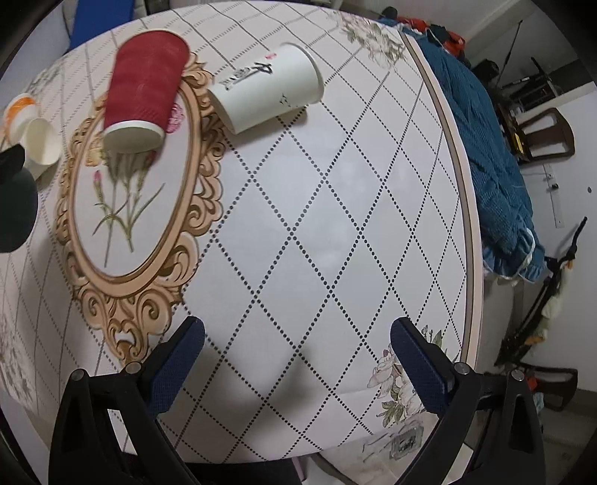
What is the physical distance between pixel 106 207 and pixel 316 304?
0.23 meters

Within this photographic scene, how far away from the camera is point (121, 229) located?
0.17m

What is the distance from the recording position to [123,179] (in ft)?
0.57

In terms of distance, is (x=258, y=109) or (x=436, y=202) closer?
(x=258, y=109)

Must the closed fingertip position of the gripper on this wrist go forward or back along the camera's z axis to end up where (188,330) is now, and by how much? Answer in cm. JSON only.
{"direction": "back", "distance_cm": 3.5}

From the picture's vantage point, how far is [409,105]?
0.825 ft

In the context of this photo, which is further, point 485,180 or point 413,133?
point 485,180

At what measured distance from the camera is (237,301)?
19.4 cm

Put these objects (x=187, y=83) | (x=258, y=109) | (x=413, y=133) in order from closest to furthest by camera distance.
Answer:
(x=258, y=109) → (x=187, y=83) → (x=413, y=133)

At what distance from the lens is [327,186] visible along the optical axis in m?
0.22

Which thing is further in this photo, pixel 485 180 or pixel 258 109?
pixel 485 180

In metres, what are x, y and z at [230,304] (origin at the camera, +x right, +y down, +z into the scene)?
(-0.057, 0.045, 0.192)

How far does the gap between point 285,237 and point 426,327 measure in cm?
19.7

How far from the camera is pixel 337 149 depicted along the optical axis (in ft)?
0.72

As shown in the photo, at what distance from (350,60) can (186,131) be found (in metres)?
0.25

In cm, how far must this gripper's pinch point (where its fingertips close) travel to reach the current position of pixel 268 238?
9.2

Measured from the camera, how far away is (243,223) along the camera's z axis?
0.20 meters

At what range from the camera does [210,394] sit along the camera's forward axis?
18.2 cm

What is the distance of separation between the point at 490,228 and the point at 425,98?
735mm

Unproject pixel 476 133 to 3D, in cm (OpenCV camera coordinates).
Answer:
(89.4, -59.6, 75.8)

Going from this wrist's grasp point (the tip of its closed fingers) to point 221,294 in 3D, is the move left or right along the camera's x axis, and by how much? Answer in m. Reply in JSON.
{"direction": "left", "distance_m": 0.066}

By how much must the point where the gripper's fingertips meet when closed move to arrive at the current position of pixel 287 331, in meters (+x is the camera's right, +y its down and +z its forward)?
(-0.009, 0.034, 0.072)

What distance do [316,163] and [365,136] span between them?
0.247ft

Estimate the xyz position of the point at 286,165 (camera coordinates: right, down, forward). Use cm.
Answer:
(-0.9, -8.4, 20.9)

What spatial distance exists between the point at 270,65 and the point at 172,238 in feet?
0.57

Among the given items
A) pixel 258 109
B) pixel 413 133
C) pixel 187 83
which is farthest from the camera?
pixel 413 133

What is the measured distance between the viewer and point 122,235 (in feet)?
0.57
